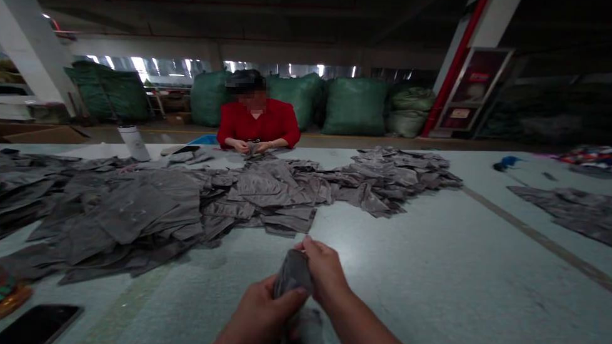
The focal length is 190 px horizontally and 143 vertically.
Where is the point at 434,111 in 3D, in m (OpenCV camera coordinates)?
(3.051, -1.931, 4.350)

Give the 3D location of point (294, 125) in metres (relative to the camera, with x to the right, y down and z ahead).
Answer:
(-0.071, -0.384, 1.161)

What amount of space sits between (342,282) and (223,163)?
815 millimetres

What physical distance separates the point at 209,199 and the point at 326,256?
36.0 centimetres

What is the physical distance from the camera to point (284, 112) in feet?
3.741

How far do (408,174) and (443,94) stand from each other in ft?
16.022

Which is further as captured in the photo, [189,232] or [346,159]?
[346,159]

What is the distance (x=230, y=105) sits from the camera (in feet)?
3.555

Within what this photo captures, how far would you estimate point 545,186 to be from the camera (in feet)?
2.834

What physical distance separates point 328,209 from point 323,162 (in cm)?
42.5

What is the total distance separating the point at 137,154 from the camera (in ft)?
3.117

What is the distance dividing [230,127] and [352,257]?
108.4cm

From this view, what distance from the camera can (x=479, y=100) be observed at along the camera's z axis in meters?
4.398

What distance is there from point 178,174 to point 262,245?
13.34 inches

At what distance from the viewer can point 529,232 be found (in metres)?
0.565

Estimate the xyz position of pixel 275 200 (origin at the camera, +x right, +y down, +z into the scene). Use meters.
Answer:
(-0.093, 0.115, 0.602)

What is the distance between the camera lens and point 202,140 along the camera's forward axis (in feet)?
6.947

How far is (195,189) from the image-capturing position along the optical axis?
1.643ft

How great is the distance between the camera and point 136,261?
41.8 cm
